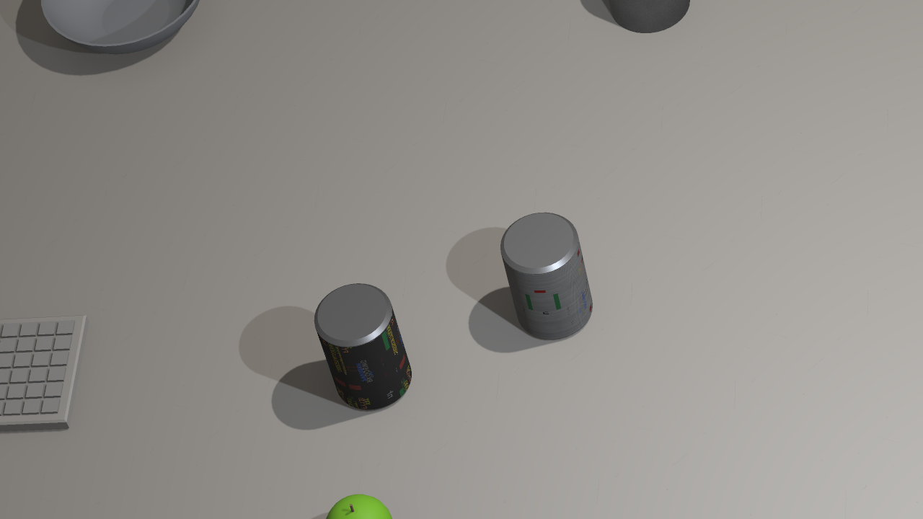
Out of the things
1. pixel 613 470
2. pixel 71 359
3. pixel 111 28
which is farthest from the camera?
pixel 111 28

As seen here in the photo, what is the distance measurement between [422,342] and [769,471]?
0.374 m

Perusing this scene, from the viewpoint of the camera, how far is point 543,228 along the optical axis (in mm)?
2712

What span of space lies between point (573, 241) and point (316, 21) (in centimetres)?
52.4

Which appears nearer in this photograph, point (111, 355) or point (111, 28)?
point (111, 355)

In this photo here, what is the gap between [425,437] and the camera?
2722 mm

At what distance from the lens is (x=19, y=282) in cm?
292.8

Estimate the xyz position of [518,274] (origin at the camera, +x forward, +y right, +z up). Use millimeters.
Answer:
(2696, 53, -14)

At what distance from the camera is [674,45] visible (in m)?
2.978

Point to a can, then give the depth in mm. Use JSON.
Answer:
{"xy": [363, 346], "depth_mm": 2671}

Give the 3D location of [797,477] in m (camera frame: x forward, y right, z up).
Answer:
(2.624, 0.306, -0.198)

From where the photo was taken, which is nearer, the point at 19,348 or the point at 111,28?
the point at 19,348

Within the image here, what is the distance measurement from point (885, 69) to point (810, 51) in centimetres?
8.0

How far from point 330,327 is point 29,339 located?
0.352 metres

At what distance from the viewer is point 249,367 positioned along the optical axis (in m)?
2.810

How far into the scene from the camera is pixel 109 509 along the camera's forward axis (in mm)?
2732

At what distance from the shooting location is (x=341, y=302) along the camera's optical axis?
106.23 inches

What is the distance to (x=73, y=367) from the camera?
2.828 metres
